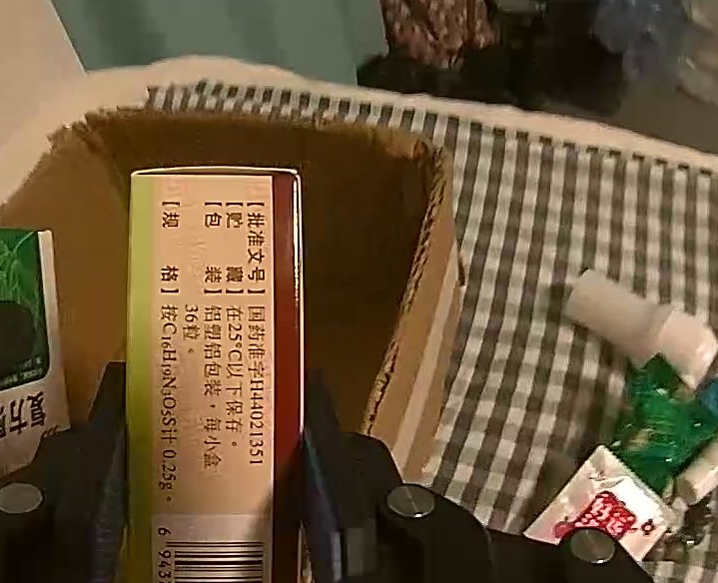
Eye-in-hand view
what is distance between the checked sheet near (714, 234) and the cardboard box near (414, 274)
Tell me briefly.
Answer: roughly 10.0 in
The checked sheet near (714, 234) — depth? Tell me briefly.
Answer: Roughly 13.8 in.
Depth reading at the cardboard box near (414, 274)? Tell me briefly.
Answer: About 8.3 in.
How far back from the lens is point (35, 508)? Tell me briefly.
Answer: 2.7 in or so.
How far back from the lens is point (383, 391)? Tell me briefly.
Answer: It's roughly 7.4 in from the lens.
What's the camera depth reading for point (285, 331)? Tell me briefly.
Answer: Roughly 4.0 in from the viewpoint.
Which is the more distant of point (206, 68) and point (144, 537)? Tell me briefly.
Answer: It's point (206, 68).
